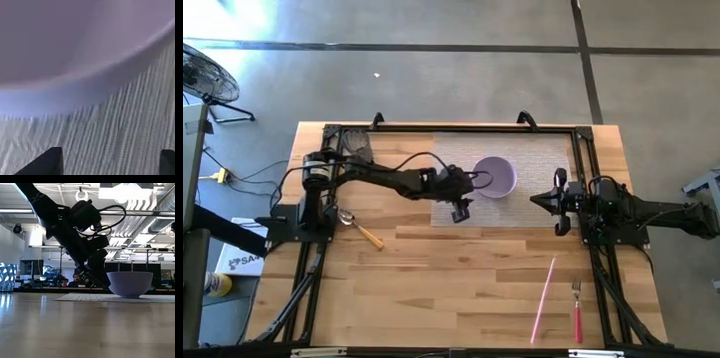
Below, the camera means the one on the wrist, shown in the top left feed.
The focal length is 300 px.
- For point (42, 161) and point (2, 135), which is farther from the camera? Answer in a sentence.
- The farther one is point (2, 135).
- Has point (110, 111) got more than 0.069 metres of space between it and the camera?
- Yes.
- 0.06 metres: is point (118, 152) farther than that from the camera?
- Yes.
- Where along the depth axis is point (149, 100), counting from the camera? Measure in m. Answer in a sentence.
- The camera is 0.152 metres from point (149, 100).
